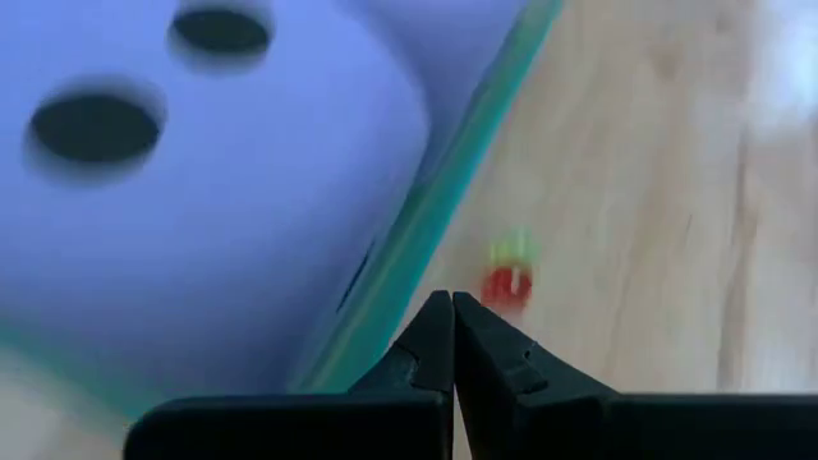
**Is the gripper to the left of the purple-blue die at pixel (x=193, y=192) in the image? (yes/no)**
no

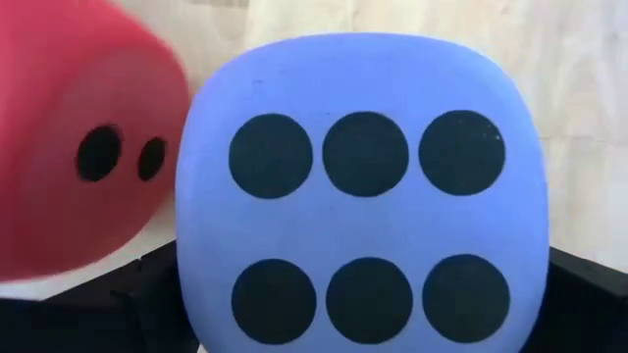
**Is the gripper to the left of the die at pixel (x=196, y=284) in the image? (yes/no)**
no

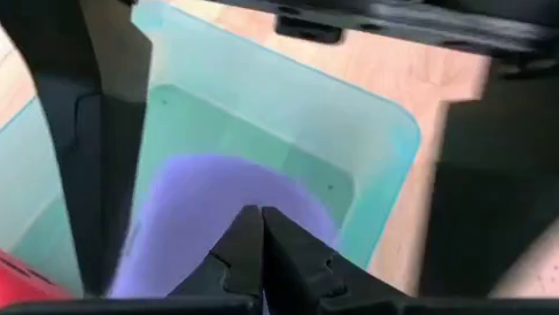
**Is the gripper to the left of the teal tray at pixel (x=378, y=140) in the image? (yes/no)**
yes

